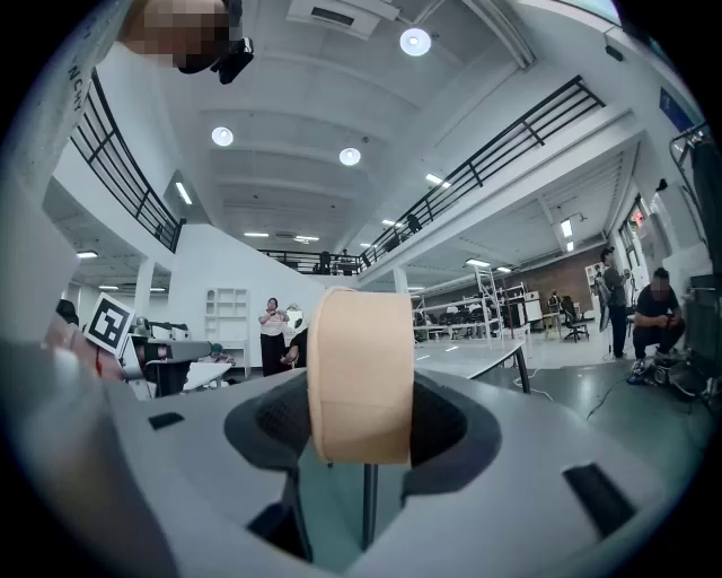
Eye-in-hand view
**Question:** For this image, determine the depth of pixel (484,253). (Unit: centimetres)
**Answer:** Along the camera's viewing axis, pixel (484,253) is 390.2 centimetres out.

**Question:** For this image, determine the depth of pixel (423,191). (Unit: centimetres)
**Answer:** Along the camera's viewing axis, pixel (423,191) is 550.2 centimetres out.

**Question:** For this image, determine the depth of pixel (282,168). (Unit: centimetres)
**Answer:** Along the camera's viewing axis, pixel (282,168) is 474.4 centimetres out.

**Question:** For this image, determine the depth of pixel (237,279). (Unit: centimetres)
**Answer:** Along the camera's viewing axis, pixel (237,279) is 339.6 centimetres out.

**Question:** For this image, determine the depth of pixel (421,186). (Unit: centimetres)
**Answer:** Along the camera's viewing axis, pixel (421,186) is 531.7 centimetres out.

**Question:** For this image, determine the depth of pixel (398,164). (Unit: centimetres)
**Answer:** Along the camera's viewing axis, pixel (398,164) is 435.5 centimetres out.

